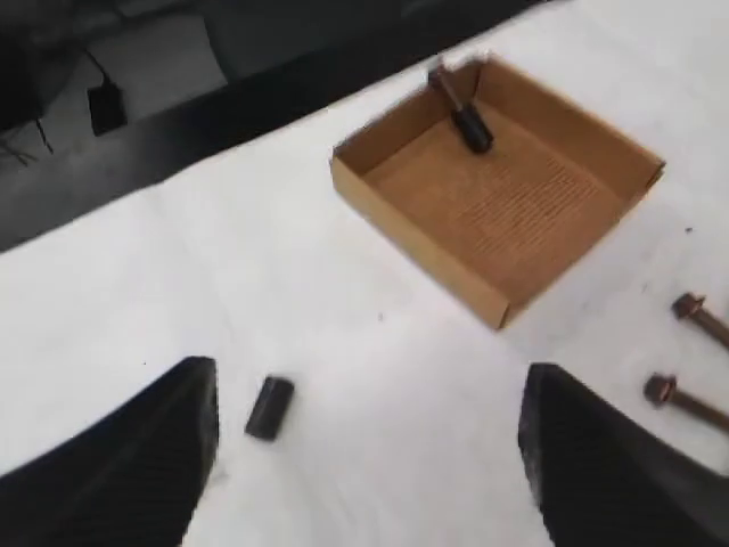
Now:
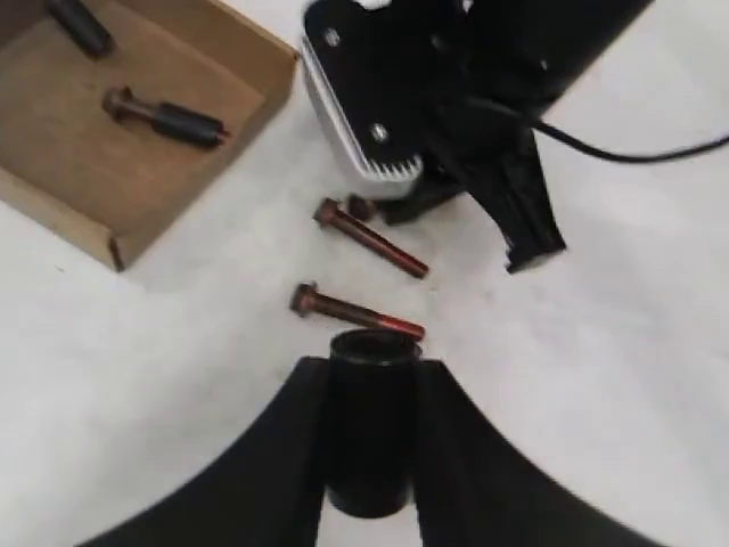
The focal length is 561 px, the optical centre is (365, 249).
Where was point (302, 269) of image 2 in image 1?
[656, 359]
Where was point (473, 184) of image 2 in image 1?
out of view
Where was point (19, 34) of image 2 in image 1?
[422, 133]
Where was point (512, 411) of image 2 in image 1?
out of view
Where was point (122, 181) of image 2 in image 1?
[496, 257]
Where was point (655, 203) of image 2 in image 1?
out of view
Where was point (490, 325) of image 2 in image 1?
out of view
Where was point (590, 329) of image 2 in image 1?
out of view
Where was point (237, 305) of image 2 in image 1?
[593, 382]
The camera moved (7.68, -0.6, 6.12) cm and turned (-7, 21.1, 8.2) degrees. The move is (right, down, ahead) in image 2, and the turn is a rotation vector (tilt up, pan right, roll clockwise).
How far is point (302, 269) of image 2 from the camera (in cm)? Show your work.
Match in image 1: (656, 359)
Lens distortion: small
Corrected for the turn = (656, 359) rotated by (7, -21.1, -8.2) degrees = (432, 257)
Parallax in x = 432 − 302 = 130 px
Pixels from centre = 432 − 365 = 67 px
Depth = (focal length × move right − pixels from centre × move ahead) / parallax = (561 × 7.68 − 67 × 6.12) / 130 = (4308.48 − 410.04) / 130 = 3898.44 / 130 = 30.0 cm
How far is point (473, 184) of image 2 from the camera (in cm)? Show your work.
Match in image 1: out of view, so can't triangulate
Depth ≈ 23.7 cm
